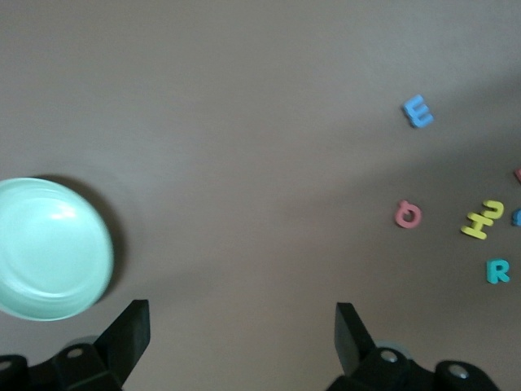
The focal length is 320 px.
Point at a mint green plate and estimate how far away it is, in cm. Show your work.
Pixel: (54, 239)
Opposite edges: (56, 183), (56, 319)
Span in the image = 319 - 183 = 136 px
Real span: about 19.1 cm
Distance from the camera = focal length * real span / span in the image = 320 * 19.1 / 136 = 44.9 cm
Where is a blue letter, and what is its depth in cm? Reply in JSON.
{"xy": [498, 268], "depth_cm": 44.6}
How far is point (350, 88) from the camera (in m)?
0.41
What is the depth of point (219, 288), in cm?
45.2
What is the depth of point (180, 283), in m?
0.45
